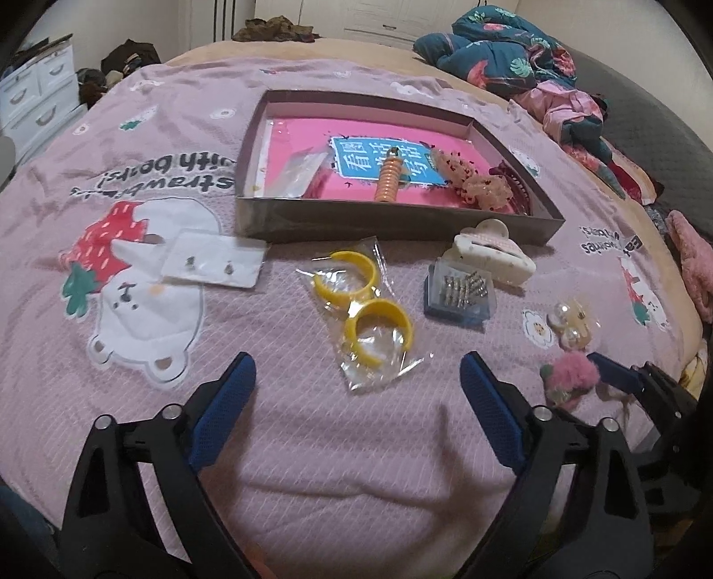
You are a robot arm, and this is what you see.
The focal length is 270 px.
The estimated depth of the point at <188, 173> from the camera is 20.2 centimeters.
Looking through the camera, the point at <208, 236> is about 16.0 centimeters away.
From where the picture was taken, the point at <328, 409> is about 12.0 centimeters away.
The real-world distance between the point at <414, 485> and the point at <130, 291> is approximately 19.2 centimeters.
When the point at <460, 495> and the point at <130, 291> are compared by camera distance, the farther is the point at <130, 291>.
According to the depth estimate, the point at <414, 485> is 10.3 centimeters from the camera.
